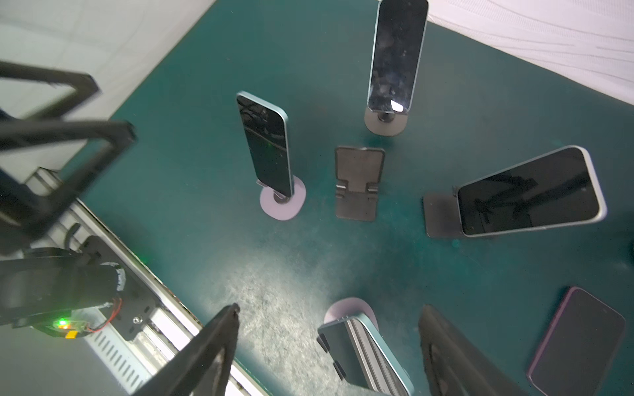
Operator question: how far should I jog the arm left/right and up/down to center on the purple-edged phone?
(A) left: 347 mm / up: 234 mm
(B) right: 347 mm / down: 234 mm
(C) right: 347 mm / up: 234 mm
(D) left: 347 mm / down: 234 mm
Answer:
B
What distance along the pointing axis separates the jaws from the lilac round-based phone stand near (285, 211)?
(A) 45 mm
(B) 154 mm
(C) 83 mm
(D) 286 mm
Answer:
D
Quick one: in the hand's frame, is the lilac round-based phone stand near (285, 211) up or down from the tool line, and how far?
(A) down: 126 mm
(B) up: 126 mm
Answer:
A
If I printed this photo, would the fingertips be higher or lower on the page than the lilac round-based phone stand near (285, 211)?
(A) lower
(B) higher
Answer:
A
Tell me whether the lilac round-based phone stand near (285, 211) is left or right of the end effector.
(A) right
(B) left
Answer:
B
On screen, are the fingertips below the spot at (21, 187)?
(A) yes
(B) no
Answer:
A
